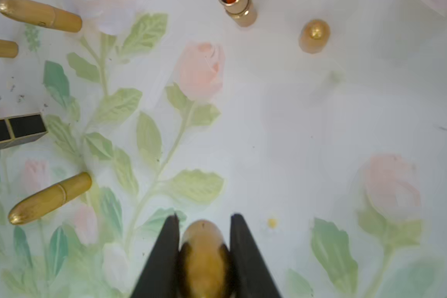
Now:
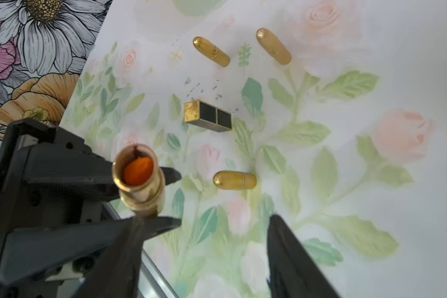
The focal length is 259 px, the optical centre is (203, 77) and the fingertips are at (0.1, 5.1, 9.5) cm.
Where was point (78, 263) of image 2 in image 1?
out of view
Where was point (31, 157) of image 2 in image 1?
out of view
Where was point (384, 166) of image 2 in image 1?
[195, 108]
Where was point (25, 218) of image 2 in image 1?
out of view
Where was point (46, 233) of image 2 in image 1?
out of view
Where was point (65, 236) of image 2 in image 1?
out of view
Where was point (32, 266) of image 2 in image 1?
out of view
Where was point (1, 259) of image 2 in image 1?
out of view
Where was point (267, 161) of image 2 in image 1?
[94, 152]
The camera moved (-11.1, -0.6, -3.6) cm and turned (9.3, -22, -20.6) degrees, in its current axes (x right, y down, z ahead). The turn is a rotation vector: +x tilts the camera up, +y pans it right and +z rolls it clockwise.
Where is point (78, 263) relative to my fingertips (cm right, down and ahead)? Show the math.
Match in image 1: out of view, so can't triangulate
Estimated depth ≈ 12.9 cm
Right of the camera ≈ -6.2 cm
Down from the camera ≈ 8.6 cm
From the fingertips = (right, down, depth) − fingertips = (-6.2, 8.6, 12.9) − (0.1, 5.1, 9.5) = (-6.3, 3.5, 3.4) cm
If I closed now, would that point be between the fingertips? no
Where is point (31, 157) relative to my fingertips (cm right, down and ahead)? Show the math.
Match in image 1: out of view, so can't triangulate
Estimated depth ≈ 14.1 cm
Right of the camera ≈ -9.4 cm
Down from the camera ≈ 4.0 cm
From the fingertips = (right, down, depth) − fingertips = (-9.4, 4.0, 14.1) − (0.1, 5.1, 9.5) = (-9.5, -1.1, 4.6) cm
If I closed now, would that point be between the fingertips? no
